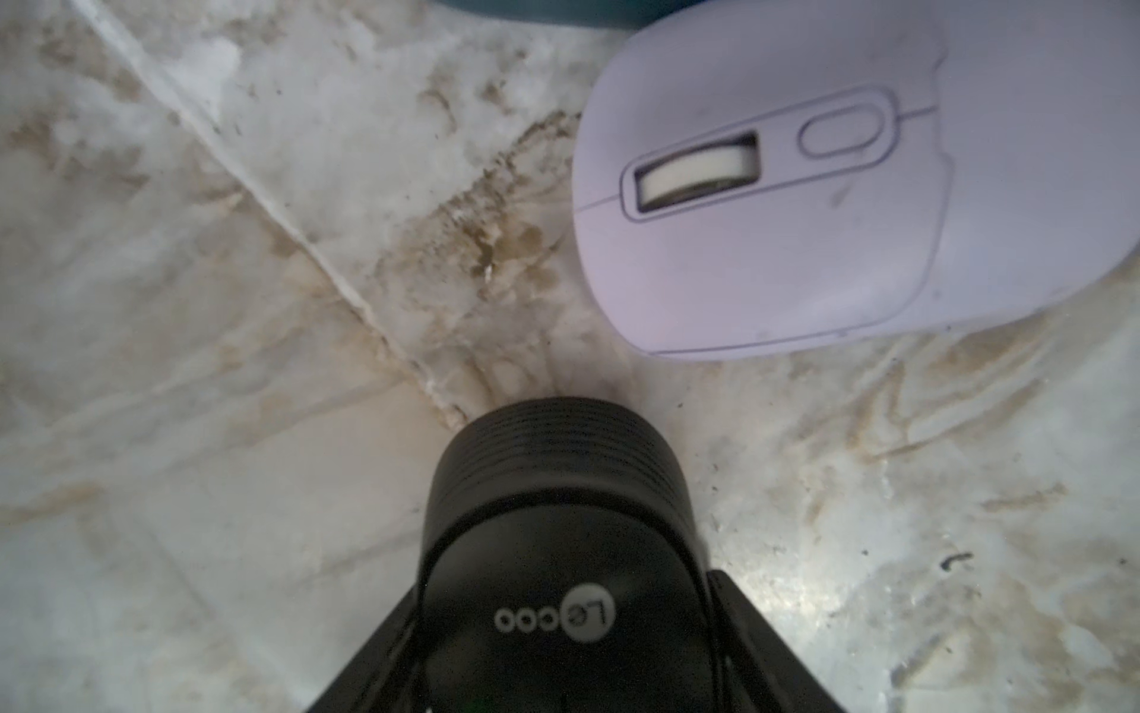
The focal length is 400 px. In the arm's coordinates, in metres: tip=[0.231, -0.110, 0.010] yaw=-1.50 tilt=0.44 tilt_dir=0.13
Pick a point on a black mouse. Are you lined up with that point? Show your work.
Black mouse: at (555, 524)
Going straight down, the gripper lands at: (563, 597)
Offset right in the picture ≈ 0.000 m
Offset up in the picture ≈ 0.027 m
Picture right, in the arm's axes = (cos(yaw), sin(yaw)) = (cos(-1.50), sin(-1.50)) = (0.071, -0.997)
Picture up, in the arm's axes = (-sin(yaw), cos(yaw)) = (0.997, 0.071)
Move = offset right × picture right + offset up × picture up = 0.000 × (0.071, -0.997) + 0.027 × (0.997, 0.071) = (0.027, 0.002) m
Target = tip + move = (0.231, -0.110) + (0.027, 0.002) = (0.258, -0.108) m
Length of the move = √(0.027² + 0.002²) = 0.027 m
Lined up (within 0.02 m)? 0.027 ≥ 0.02, so no
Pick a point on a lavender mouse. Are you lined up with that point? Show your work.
Lavender mouse: at (801, 185)
Going straight down, the gripper lands at: (563, 597)
Offset right in the picture ≈ 0.037 m
Offset up in the picture ≈ 0.077 m
Picture right, in the arm's axes = (cos(yaw), sin(yaw)) = (cos(-1.50), sin(-1.50)) = (0.071, -0.997)
Picture up, in the arm's axes = (-sin(yaw), cos(yaw)) = (0.997, 0.071)
Move = offset right × picture right + offset up × picture up = 0.037 × (0.071, -0.997) + 0.077 × (0.997, 0.071) = (0.079, -0.031) m
Target = tip + move = (0.231, -0.110) + (0.079, -0.031) = (0.310, -0.141) m
Length of the move = √(0.079² + (-0.031)²) = 0.085 m
Lined up (within 0.02 m)? 0.085 ≥ 0.02, so no
